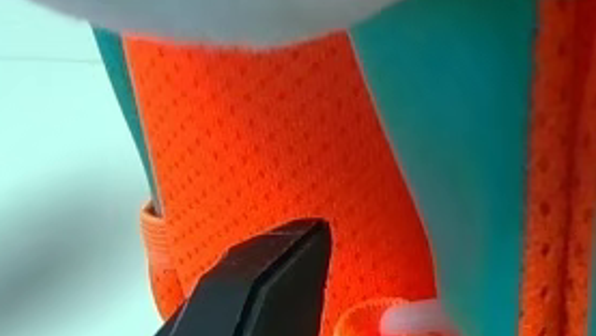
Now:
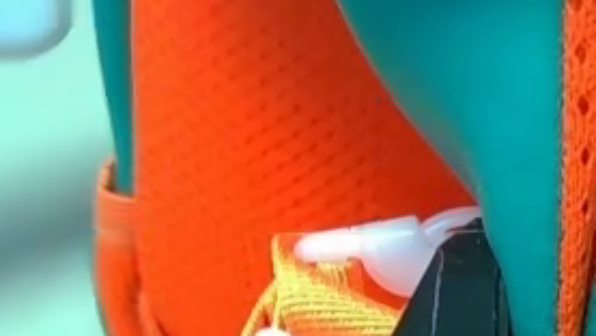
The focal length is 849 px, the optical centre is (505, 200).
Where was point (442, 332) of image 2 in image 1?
on the gripper
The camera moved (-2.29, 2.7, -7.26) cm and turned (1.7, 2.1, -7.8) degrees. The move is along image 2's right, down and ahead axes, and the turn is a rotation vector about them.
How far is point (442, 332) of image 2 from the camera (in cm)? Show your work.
In image 1: it moves with the camera, so can't triangulate
Depth by eye: about 9.1 cm
